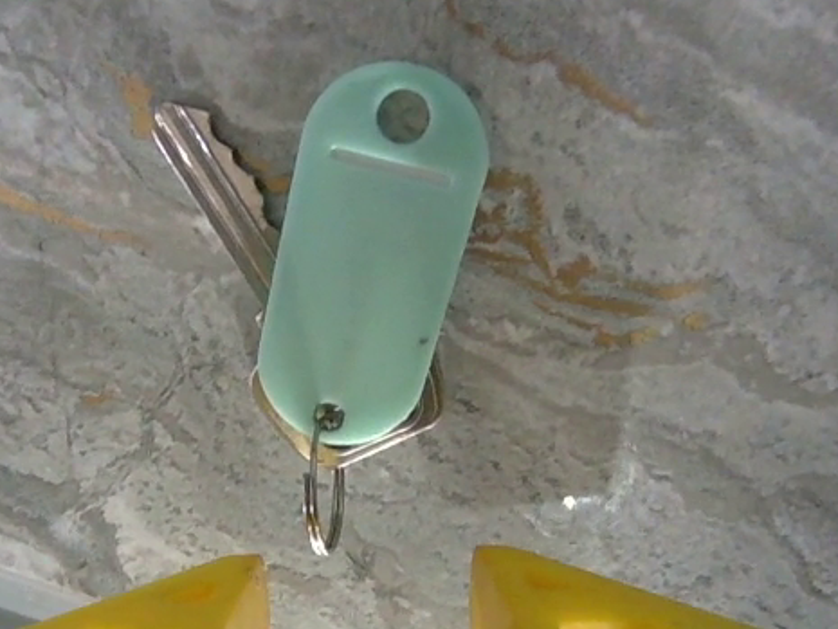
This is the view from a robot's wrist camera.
[request] If the arm picks up the teal key tag @ (382, 200) and sets it down on the metal key @ (193, 152), is its sideways motion in the image leftward?
[reply] yes
[request] If a robot asked for the leftmost of the metal key @ (193, 152) and the teal key tag @ (382, 200) picked the metal key @ (193, 152), did it make a mistake?
[reply] no
